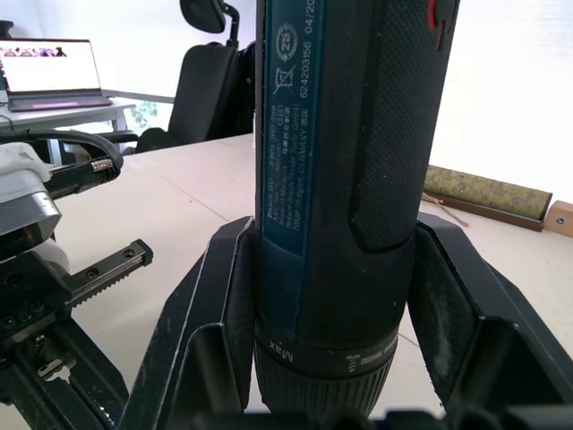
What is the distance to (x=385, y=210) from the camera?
0.216ft

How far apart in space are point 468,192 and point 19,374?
573 millimetres

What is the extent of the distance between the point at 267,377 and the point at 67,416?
81 millimetres

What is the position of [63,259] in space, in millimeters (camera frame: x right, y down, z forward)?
(-98, 21, 153)

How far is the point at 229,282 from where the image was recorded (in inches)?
2.58

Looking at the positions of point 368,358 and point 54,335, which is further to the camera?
point 54,335

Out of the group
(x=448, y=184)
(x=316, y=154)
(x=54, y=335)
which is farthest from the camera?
(x=448, y=184)

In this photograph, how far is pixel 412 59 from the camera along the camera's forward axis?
5.8 centimetres

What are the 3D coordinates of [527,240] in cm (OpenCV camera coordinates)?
(32.1, 3.8, 45.9)

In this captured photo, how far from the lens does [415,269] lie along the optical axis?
0.08 m

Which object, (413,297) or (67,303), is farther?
(67,303)

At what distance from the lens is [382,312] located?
7.4cm

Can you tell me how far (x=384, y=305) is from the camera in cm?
7.4

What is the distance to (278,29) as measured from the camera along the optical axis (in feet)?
0.20

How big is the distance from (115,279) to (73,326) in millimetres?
30

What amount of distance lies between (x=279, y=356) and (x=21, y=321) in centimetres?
10.6

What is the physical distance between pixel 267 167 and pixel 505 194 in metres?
0.55

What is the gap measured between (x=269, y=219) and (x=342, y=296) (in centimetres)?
2.1

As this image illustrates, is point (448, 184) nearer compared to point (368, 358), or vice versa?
point (368, 358)

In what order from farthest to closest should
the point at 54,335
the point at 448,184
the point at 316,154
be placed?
the point at 448,184 → the point at 54,335 → the point at 316,154

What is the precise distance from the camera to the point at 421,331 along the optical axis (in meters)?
0.08

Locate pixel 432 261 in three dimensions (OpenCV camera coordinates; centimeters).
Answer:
(3.0, 1.0, 7.1)

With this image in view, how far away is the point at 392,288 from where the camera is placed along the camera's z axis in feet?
0.24
